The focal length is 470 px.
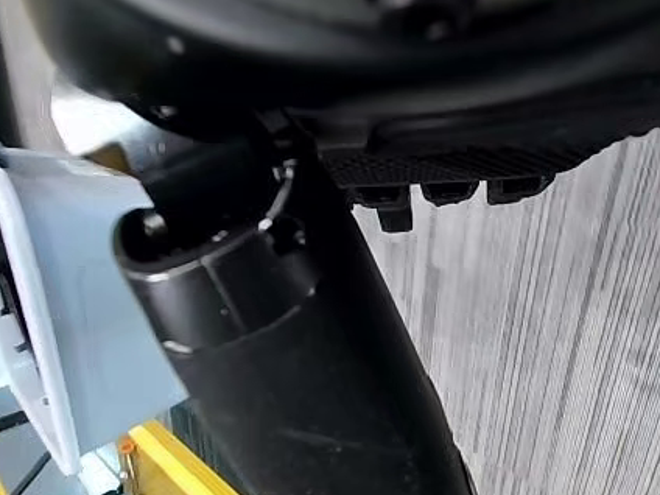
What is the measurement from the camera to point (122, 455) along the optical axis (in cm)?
150.4

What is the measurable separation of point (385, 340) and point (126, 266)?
0.040 metres

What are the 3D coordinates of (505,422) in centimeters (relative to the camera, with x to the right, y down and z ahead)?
(28.5, 28.4, 71.7)

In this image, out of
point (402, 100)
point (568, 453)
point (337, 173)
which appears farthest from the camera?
point (568, 453)

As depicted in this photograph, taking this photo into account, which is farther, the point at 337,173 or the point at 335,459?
the point at 337,173

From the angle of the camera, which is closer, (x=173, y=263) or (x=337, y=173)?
(x=173, y=263)

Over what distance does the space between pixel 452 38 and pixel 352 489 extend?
67 mm

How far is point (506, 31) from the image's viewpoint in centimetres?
5.7

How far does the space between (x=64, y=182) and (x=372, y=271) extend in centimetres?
78.5

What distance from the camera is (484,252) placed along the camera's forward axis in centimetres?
69.7

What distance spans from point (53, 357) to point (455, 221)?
0.647 m

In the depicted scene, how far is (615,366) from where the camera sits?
0.567m

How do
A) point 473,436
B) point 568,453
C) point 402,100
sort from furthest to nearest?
1. point 473,436
2. point 568,453
3. point 402,100

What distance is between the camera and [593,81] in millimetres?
60

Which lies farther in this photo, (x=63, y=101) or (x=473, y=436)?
(x=473, y=436)

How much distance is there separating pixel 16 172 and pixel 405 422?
0.815 meters

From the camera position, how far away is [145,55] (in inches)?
2.50

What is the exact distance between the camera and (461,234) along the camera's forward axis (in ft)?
2.379

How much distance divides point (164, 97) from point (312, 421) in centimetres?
4.9

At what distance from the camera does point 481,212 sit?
0.691m

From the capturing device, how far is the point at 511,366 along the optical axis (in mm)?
690

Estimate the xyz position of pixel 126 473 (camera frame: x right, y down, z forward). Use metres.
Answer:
(-0.643, 0.723, 1.525)

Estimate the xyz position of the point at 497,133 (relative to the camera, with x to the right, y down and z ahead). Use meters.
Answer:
(0.025, -0.017, 0.071)
